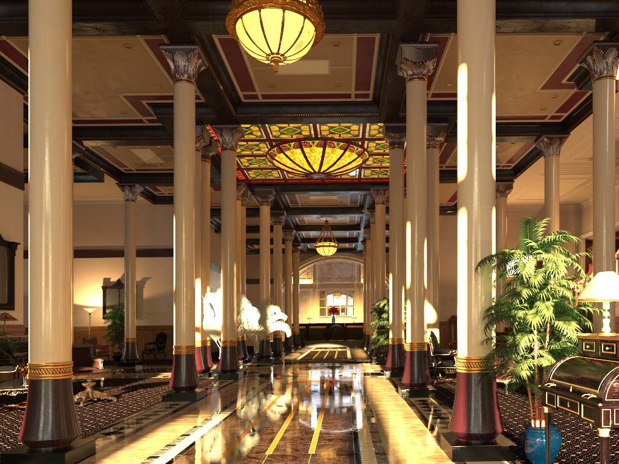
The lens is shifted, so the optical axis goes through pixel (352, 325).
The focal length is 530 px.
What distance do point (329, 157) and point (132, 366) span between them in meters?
9.00

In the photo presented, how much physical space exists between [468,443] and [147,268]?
60.7 feet

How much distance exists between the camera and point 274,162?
1511 centimetres

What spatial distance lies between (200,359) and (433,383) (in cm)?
543

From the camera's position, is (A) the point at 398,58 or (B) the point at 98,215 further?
(B) the point at 98,215

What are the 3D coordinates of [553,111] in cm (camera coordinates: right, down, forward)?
(469, -504, 1236)

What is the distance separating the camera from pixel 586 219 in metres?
22.3

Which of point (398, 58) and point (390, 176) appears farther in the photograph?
point (390, 176)

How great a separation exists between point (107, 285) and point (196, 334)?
10.3 metres

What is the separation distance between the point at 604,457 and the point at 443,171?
1510cm

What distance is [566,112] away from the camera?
12432mm

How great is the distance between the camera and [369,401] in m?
8.40

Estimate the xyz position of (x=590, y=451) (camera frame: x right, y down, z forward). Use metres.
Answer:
(2.28, 1.19, 4.95)

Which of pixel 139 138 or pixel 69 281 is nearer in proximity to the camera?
pixel 69 281

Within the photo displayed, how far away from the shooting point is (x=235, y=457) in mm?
4926

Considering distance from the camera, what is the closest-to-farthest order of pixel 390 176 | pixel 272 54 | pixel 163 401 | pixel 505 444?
pixel 505 444
pixel 272 54
pixel 163 401
pixel 390 176

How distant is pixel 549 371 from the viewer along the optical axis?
3.82 m

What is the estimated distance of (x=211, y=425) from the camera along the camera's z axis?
6561 millimetres

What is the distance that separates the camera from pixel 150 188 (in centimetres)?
1867

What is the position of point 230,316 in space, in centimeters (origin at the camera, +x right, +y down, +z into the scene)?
(-281, -22, 1221)

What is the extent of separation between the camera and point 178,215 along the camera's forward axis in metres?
8.79

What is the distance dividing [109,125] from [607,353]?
42.9ft

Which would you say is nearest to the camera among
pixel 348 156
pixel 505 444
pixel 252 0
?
pixel 505 444
